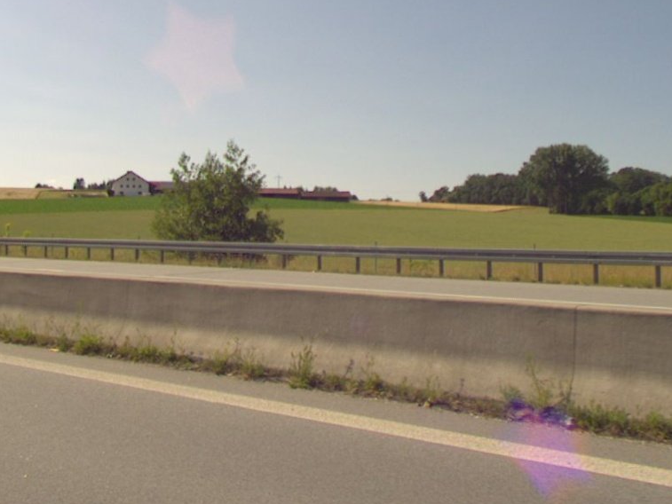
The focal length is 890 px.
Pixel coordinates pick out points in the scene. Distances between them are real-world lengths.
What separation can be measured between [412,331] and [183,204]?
28.5 m

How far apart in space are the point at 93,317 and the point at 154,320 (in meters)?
1.02

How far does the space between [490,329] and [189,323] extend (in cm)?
327

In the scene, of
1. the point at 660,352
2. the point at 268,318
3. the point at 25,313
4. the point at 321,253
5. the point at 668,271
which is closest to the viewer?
the point at 660,352

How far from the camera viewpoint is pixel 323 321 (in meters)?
7.92

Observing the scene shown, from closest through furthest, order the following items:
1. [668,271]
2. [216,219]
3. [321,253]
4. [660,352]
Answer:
1. [660,352]
2. [668,271]
3. [321,253]
4. [216,219]

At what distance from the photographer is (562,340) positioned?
6659mm

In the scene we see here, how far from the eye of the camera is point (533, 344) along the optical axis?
6.79 metres

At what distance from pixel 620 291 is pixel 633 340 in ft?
45.7

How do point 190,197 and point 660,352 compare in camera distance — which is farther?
point 190,197

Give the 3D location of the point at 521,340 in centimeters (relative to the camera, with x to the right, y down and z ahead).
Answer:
(137, 64, 684)

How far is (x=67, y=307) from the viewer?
10082 millimetres

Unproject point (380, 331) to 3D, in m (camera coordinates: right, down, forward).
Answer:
(0.36, 0.65, 7.60)

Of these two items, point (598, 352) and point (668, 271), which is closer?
point (598, 352)

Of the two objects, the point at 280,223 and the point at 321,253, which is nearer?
the point at 321,253

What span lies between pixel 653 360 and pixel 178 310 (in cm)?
464

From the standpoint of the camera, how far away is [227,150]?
3396cm

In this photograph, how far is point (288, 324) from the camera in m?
8.14

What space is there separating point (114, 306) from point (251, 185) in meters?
24.0

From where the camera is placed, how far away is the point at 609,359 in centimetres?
642

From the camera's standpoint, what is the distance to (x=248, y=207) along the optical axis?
112ft

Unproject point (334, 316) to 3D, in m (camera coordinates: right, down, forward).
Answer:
(-0.03, 0.55, 7.91)

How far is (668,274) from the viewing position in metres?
22.0
